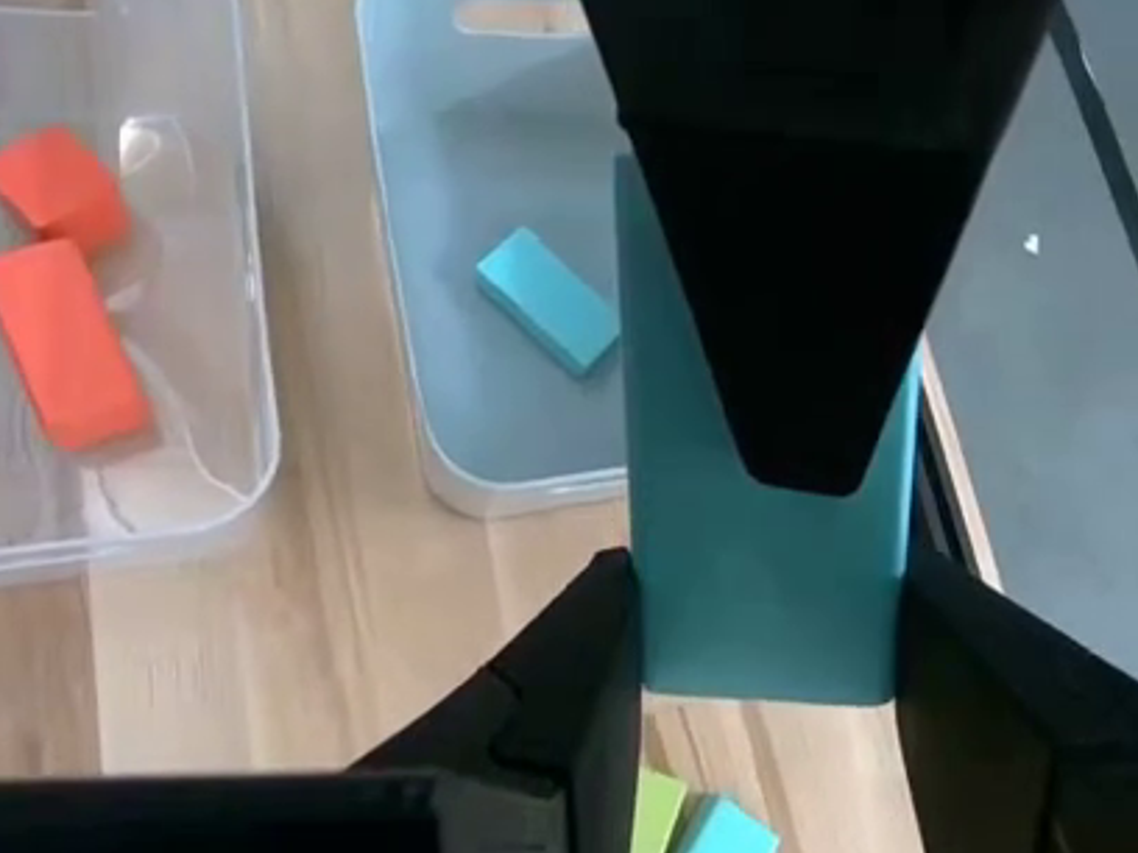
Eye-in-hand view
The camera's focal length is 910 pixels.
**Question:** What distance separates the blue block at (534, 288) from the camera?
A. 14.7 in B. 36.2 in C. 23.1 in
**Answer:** A

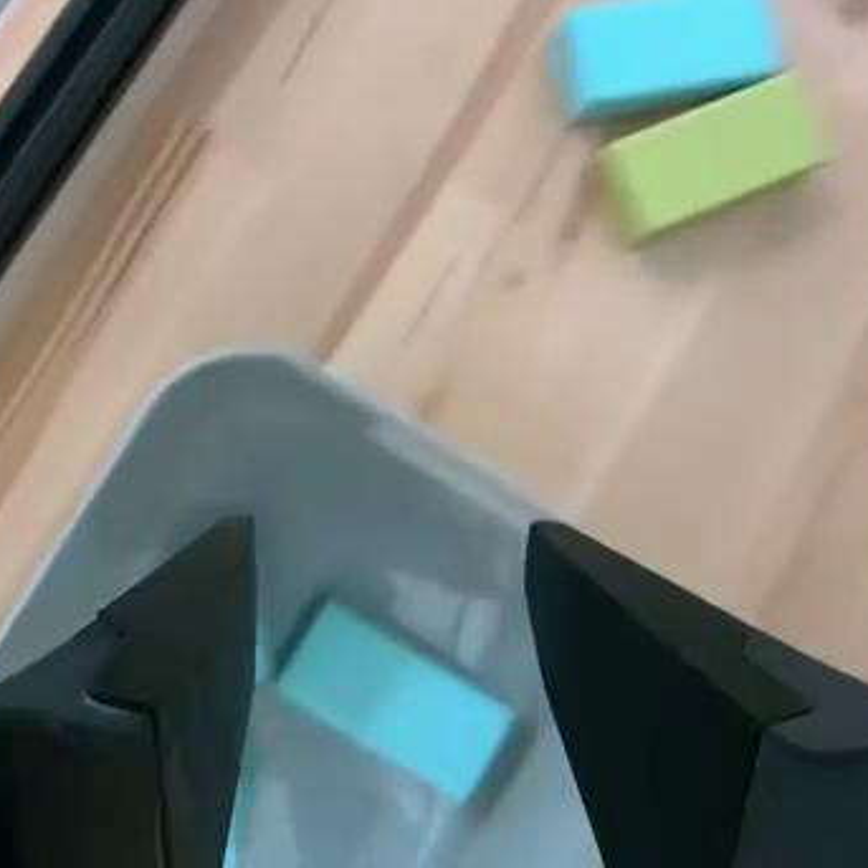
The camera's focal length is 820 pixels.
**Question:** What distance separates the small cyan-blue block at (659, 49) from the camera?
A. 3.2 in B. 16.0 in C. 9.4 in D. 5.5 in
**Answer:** C

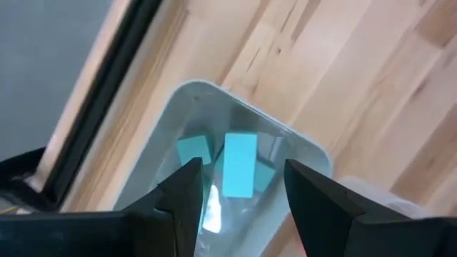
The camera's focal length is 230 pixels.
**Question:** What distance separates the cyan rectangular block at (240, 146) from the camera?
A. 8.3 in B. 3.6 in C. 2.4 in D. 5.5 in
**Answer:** A

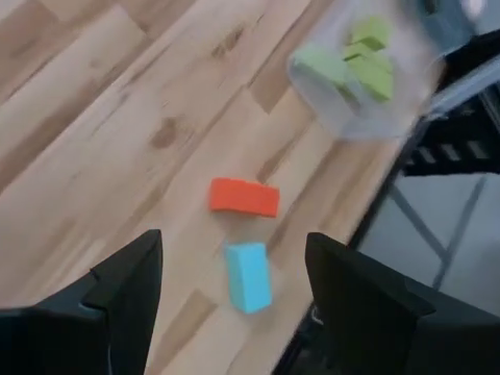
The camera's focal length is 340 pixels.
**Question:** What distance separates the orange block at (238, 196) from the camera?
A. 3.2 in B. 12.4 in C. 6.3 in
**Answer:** B

